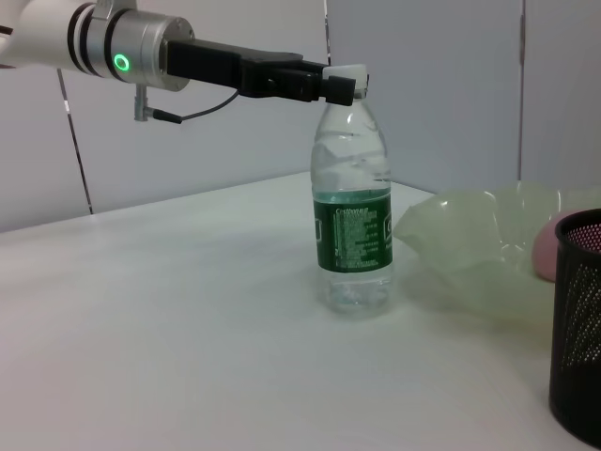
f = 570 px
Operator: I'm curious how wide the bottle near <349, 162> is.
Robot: 0.057 m
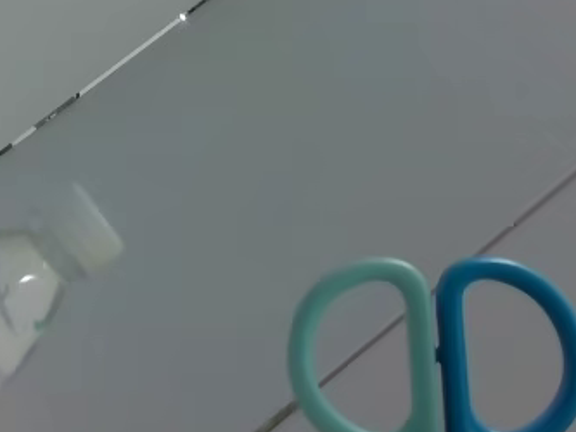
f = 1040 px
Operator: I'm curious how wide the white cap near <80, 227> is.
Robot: 0.017 m
